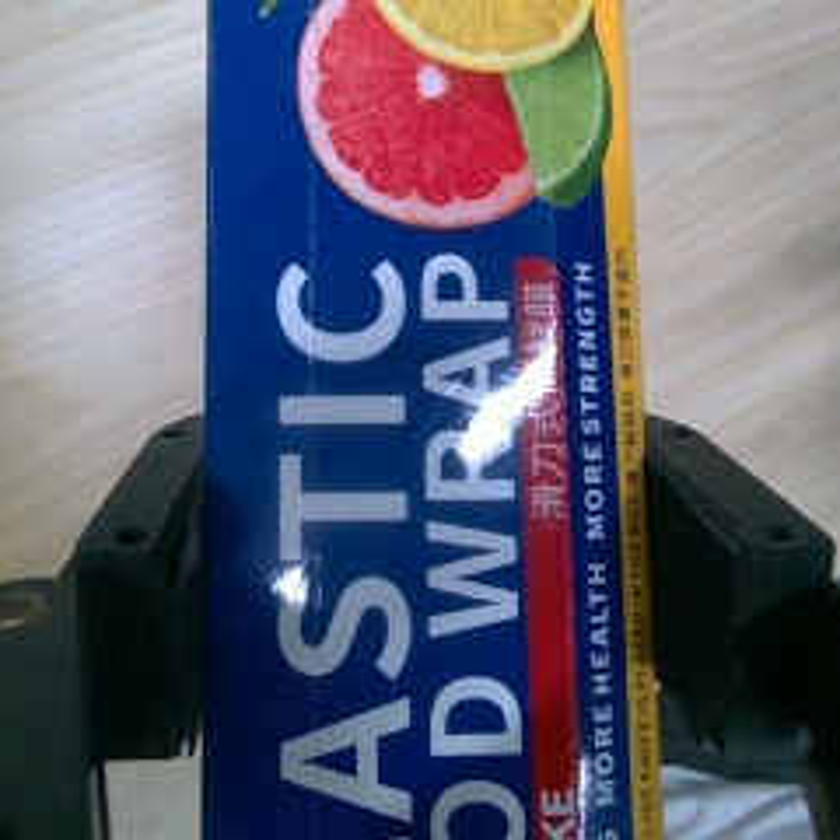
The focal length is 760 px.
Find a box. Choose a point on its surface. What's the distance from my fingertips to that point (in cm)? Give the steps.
Where the fingertips would meet: pixel (411, 470), depth ≈ 11.4 cm
Box: pixel (418, 435), depth ≈ 8.8 cm
Forward = object depth − fingertip depth = 8.8 − 11.4 = -2.6 cm
Right of the fingertips ≈ -0.1 cm
Down from the fingertips ≈ -0.6 cm
Distance = √(forward² + right² + down²) = √((-2.6)² + (-0.1)² + (-0.6)²) = 2.7 cm
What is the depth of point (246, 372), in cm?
8.8
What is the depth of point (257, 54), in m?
0.09
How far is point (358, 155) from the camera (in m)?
0.09
